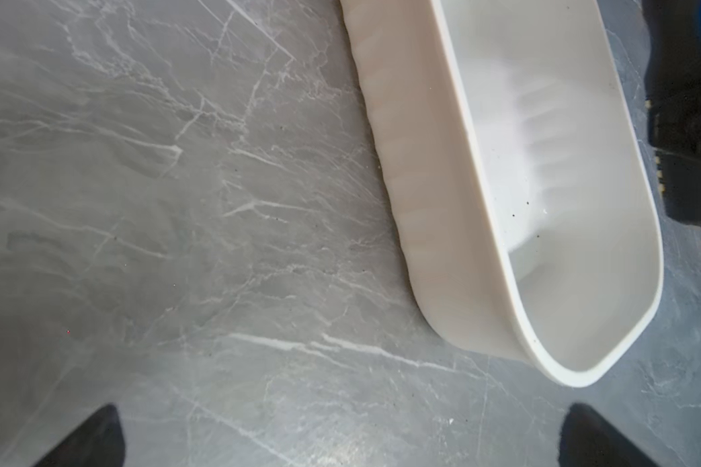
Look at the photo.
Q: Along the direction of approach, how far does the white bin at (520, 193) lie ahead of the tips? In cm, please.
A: 19.2 cm
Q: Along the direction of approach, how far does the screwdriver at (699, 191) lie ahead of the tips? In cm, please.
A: 10.3 cm
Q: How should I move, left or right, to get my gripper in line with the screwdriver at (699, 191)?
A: right
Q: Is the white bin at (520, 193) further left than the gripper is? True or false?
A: false
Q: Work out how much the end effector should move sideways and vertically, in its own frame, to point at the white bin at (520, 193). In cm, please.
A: 10.7 cm to the right; 5.3 cm down
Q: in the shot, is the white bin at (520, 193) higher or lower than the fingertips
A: higher
